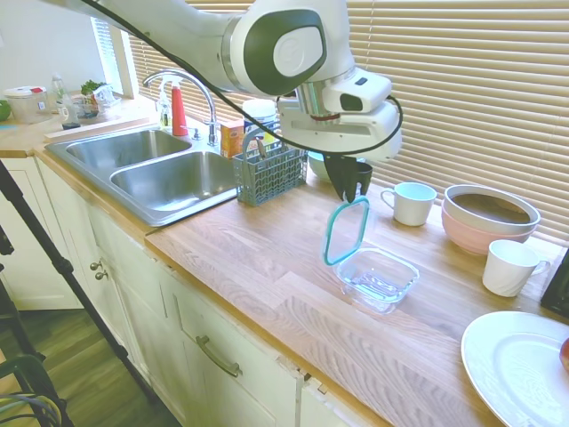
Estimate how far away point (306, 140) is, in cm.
55.7
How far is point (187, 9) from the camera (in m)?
0.412
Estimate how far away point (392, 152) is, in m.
0.469
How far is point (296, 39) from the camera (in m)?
0.370
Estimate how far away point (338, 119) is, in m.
0.491
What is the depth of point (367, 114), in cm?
44.5
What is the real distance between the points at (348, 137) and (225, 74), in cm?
19.2
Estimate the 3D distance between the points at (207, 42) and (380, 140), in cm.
25.1
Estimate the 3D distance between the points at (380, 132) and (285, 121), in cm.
16.7
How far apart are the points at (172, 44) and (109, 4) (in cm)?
9.1
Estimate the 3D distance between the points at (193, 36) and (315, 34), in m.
0.154
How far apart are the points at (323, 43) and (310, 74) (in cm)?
3.5
